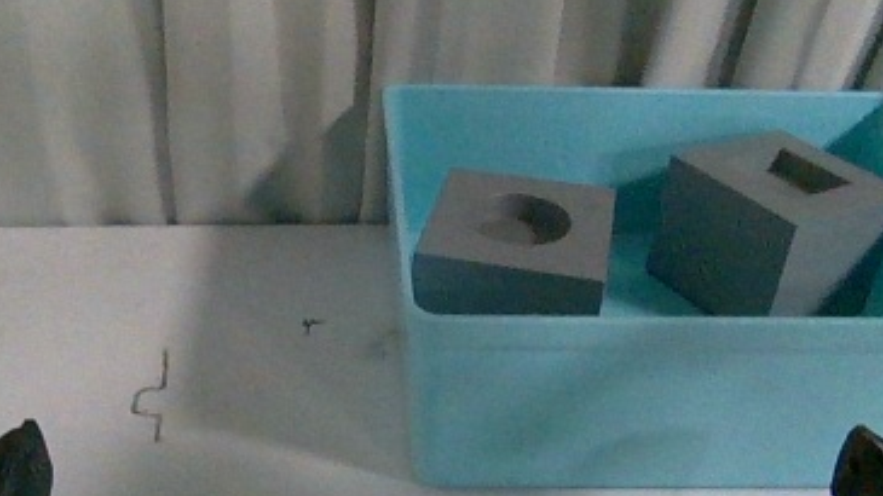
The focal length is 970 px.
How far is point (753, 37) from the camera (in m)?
0.583
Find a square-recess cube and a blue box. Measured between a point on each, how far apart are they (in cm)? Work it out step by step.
Square-recess cube: pixel (777, 226), depth ≈ 49.1 cm
Blue box: pixel (649, 390), depth ≈ 40.1 cm
Difference in the image plane ≈ 11.8 cm
Depth difference = 49.1 - 40.1 = 9.0 cm
Straight-line distance = sqrt(difference in the image plane^2 + depth difference^2) = sqrt(11.8^2 + 9.0^2) = 14.8 cm
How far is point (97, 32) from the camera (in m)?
0.556
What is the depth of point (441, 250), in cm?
45.6
